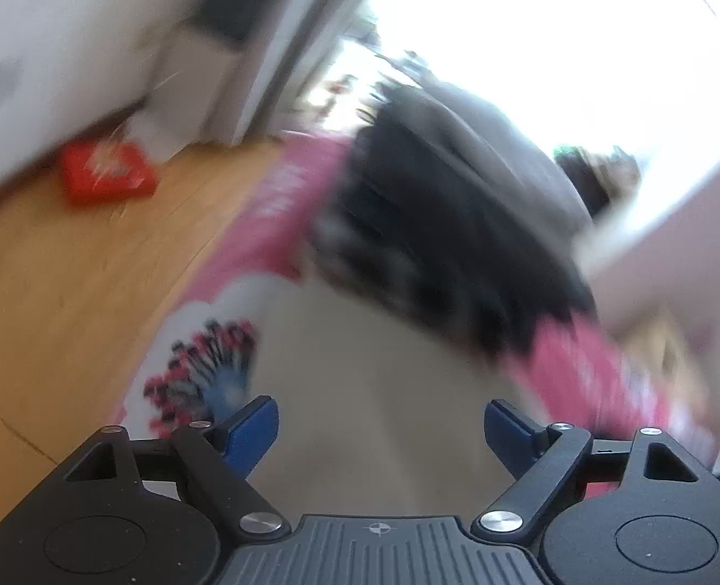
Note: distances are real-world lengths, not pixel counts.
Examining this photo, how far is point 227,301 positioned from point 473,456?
229 millimetres

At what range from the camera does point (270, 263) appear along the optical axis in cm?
34.4

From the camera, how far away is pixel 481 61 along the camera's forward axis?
2.070 meters

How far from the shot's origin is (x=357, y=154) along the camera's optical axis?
0.324 m

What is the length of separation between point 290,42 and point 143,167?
1.812ft

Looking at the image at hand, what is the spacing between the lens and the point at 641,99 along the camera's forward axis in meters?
1.856

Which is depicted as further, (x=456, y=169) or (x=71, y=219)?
(x=71, y=219)

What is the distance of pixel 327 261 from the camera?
0.332 metres

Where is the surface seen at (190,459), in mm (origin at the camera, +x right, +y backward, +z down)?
(-38, -78, 36)

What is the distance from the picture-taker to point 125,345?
26.65 inches

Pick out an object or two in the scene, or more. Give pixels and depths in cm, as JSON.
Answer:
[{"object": "wooden floor", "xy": [54, 289], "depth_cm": 63.6}, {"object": "beige garment", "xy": [380, 365], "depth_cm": 30.1}, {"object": "pink bedspread", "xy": [293, 191], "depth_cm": 44.3}, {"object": "red box", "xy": [106, 175], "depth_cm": 80.9}]

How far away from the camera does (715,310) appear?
135.2 centimetres

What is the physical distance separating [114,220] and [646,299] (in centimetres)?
201.8

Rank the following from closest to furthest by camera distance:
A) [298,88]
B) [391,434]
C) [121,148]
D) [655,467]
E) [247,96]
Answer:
[655,467], [391,434], [121,148], [247,96], [298,88]

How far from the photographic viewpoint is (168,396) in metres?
0.245

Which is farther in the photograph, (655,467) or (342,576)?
(655,467)

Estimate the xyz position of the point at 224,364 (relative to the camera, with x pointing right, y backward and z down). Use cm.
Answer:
(-9.3, -26.5, 4.9)

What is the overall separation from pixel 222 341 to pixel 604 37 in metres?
2.671
